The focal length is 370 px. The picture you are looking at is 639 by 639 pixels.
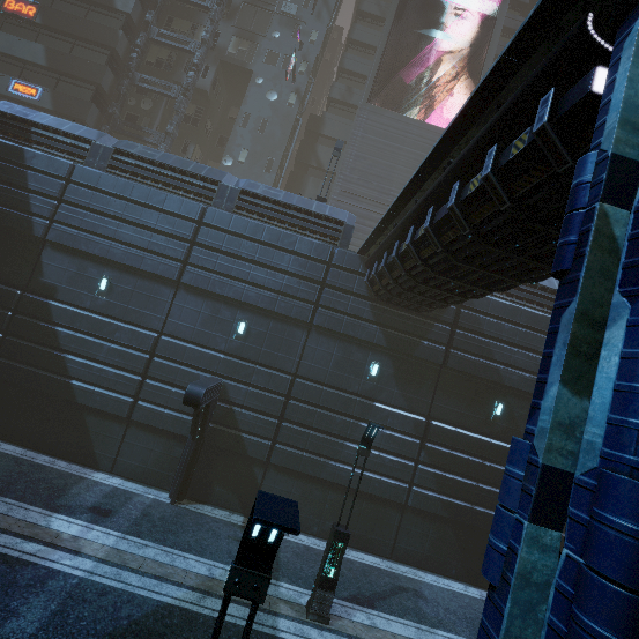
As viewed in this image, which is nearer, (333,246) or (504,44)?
(333,246)

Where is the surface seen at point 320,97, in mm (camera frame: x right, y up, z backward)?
(60, 26218, -43125)

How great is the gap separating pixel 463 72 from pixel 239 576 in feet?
187

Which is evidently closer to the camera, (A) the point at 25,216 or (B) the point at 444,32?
(A) the point at 25,216

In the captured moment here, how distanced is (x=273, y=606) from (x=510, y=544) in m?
9.71

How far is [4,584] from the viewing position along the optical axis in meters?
8.11

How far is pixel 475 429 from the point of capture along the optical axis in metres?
16.4

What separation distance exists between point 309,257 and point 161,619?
12.8 metres

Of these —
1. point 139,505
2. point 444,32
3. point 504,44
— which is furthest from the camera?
point 444,32

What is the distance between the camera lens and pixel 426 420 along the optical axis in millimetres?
16428

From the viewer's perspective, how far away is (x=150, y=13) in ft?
89.6

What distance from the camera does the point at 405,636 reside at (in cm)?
1121

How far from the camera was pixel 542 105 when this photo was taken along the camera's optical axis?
201 inches

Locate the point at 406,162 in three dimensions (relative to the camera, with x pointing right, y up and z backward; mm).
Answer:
(6700, 12292, -28937)

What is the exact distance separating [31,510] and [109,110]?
89.1 feet

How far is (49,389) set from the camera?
14.7 meters

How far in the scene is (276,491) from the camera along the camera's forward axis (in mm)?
15400

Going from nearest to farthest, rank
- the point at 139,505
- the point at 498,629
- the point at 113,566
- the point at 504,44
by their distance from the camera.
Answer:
the point at 498,629 < the point at 113,566 < the point at 139,505 < the point at 504,44

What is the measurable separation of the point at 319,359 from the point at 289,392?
6.26 feet

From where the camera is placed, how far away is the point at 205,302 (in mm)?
15769

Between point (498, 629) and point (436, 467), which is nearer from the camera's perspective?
point (498, 629)

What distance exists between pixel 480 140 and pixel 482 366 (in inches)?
465

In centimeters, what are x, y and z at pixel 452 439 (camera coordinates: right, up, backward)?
(560, -508, -1609)
